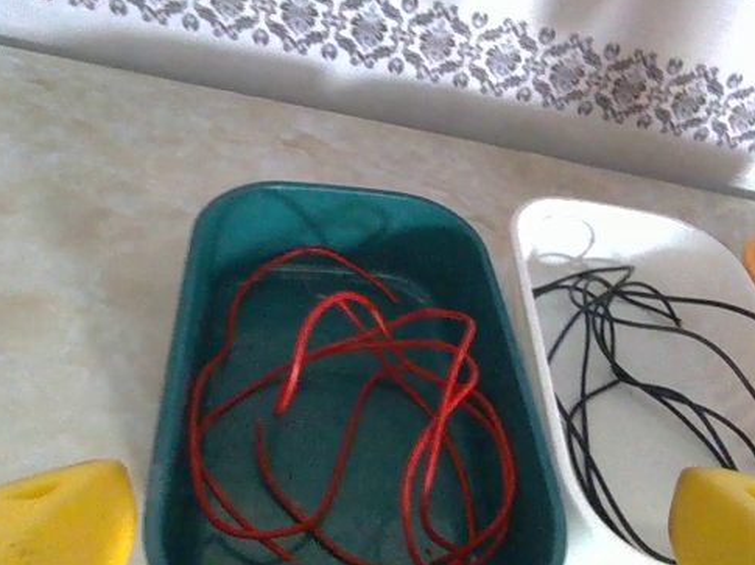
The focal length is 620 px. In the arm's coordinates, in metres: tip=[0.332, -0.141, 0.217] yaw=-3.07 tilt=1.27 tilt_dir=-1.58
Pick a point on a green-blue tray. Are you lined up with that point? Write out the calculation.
Green-blue tray: at (330, 193)
Where the gripper would land if lowered straight down: below the picture
Offset right in the picture ≈ -0.009 m
Offset up in the picture ≈ 0.252 m
Picture right, in the arm's axes = (cos(yaw), sin(yaw)) = (cos(-3.07), sin(-3.07)) = (-0.997, -0.072)
Picture up, in the arm's axes = (-sin(yaw), cos(yaw)) = (0.072, -0.997)
Move = offset right × picture right + offset up × picture up = -0.009 × (-0.997, -0.072) + 0.252 × (0.072, -0.997) = (0.027, -0.251) m
Goal = tip + move = (0.332, -0.141) + (0.027, -0.251) = (0.359, -0.392) m
Distance to move = √(0.027² + (-0.251)²) = 0.252 m
Lined up (within 0.02 m)? 0.252 ≥ 0.02, so no
